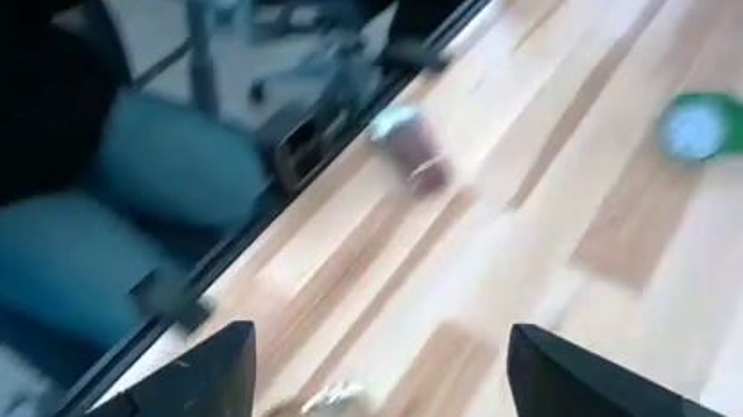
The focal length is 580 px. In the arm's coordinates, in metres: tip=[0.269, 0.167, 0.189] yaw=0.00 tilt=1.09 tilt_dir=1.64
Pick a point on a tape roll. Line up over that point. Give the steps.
Tape roll: pixel (715, 126)
Spot straight below the gripper: below the picture
Offset right in the picture ≈ 0.222 m
Offset up in the picture ≈ 0.253 m
Picture right, in the arm's axes = (cos(yaw), sin(yaw)) = (cos(0.00), sin(0.00)) = (1.000, 0.000)
Picture up, in the arm's axes = (-sin(yaw), cos(yaw)) = (0.000, 1.000)
Move = offset right × picture right + offset up × picture up = 0.222 × (1.000, 0.000) + 0.253 × (0.000, 1.000) = (0.222, 0.253) m
New position = tip + move = (0.269, 0.167) + (0.222, 0.253) = (0.491, 0.420) m
Distance to move = √(0.222² + 0.253²) = 0.337 m
Lined up before moving (within 0.02 m)? 0.337 ≥ 0.02, so no
